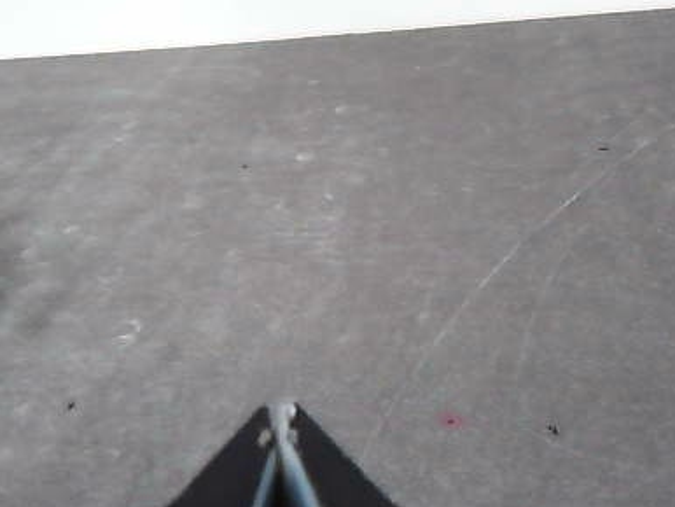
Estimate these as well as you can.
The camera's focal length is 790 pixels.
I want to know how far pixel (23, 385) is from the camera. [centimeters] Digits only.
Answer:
34.2
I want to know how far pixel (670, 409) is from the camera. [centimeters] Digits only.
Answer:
30.0
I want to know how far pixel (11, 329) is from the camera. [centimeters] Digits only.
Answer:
38.0
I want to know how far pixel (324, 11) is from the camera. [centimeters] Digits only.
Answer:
75.4
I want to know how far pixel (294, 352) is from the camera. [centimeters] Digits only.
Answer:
34.8
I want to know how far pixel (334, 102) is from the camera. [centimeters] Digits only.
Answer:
60.7
